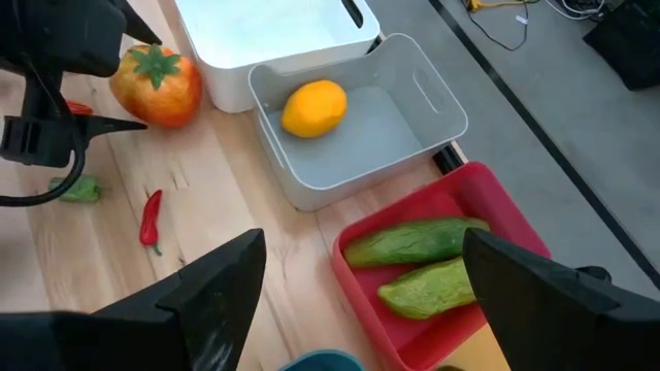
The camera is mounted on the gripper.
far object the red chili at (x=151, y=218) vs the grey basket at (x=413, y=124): The grey basket.
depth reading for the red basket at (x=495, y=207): 34.5 centimeters.
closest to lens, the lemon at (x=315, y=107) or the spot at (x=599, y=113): The lemon at (x=315, y=107).
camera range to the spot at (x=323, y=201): 32.3 centimeters.
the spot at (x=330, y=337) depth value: 30.6 centimeters.
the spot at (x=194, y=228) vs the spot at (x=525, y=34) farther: The spot at (x=525, y=34).
